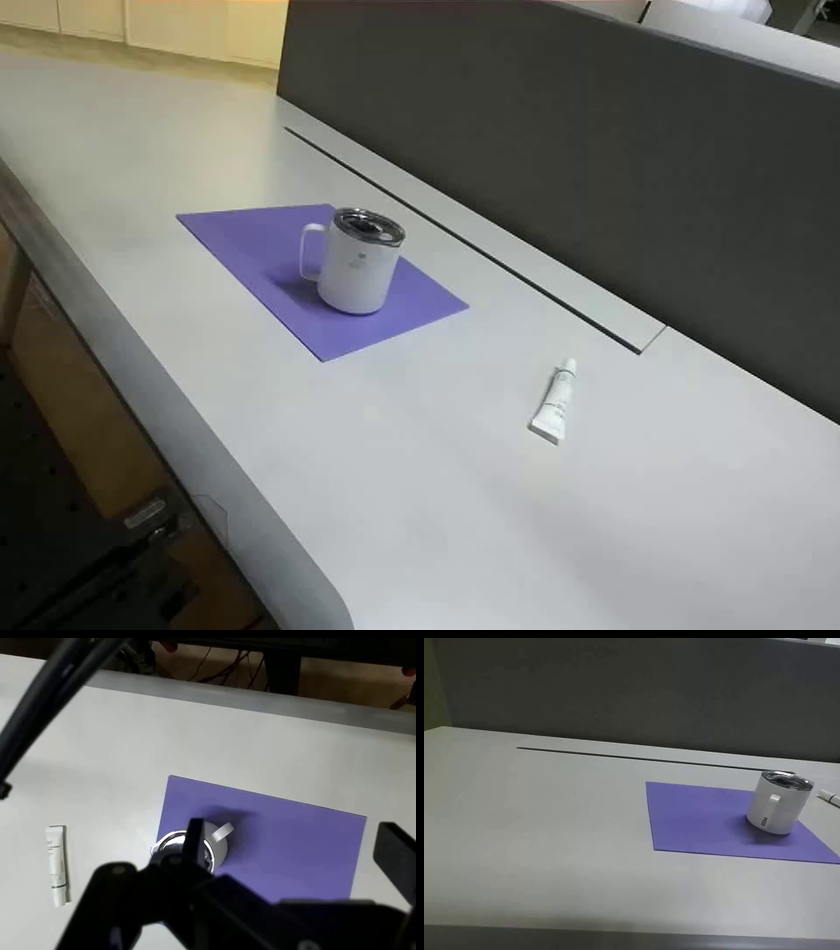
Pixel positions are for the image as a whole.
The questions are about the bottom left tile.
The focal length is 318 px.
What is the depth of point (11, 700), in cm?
58.5
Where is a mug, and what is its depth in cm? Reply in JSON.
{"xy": [221, 850], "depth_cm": 48.0}
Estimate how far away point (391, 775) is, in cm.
48.2
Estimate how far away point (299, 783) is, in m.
0.504
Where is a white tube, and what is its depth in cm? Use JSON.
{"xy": [56, 865], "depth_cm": 56.7}
